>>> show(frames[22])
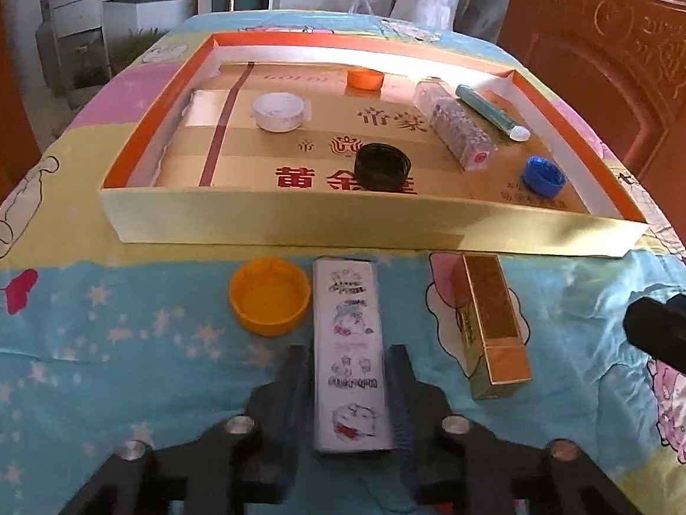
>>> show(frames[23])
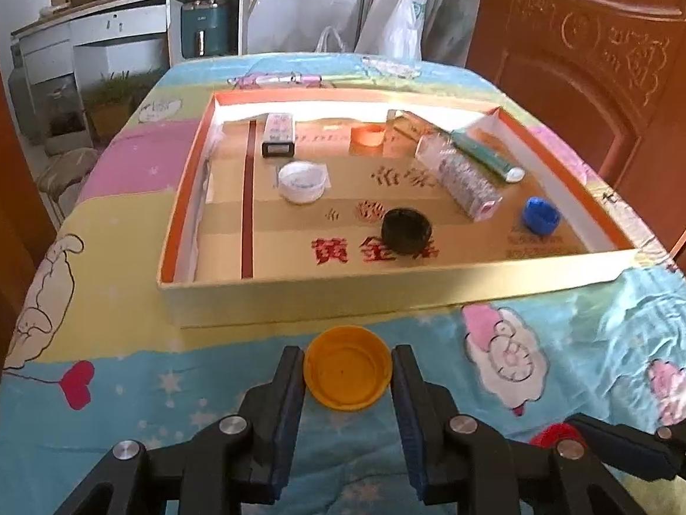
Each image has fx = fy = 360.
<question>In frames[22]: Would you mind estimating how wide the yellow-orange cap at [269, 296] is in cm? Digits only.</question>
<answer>3.1</answer>
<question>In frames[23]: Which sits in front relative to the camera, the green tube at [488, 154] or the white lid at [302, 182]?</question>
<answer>white lid</answer>
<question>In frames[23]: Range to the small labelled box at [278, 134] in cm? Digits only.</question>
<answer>25.9</answer>
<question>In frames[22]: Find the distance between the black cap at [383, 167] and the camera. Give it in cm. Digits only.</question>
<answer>18.9</answer>
